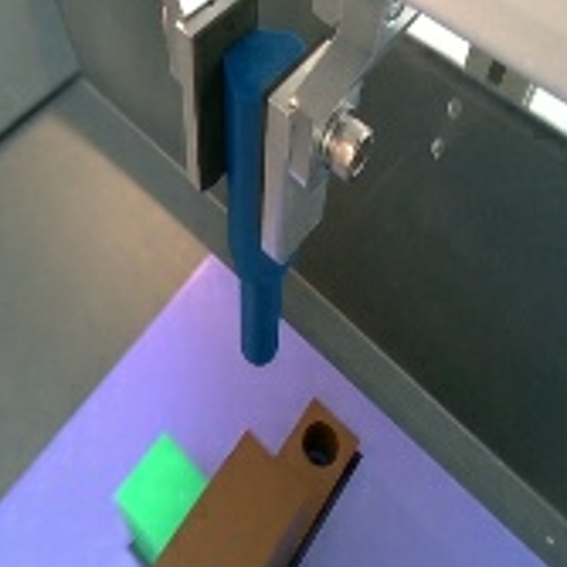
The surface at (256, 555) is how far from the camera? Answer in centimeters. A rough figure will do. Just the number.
19
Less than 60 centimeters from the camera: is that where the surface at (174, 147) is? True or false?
True
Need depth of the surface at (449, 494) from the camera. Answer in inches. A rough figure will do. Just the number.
11
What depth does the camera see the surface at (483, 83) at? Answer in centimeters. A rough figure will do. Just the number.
29
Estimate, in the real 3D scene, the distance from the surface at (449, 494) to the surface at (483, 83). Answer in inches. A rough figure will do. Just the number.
6
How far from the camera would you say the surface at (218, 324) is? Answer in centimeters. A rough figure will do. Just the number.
32
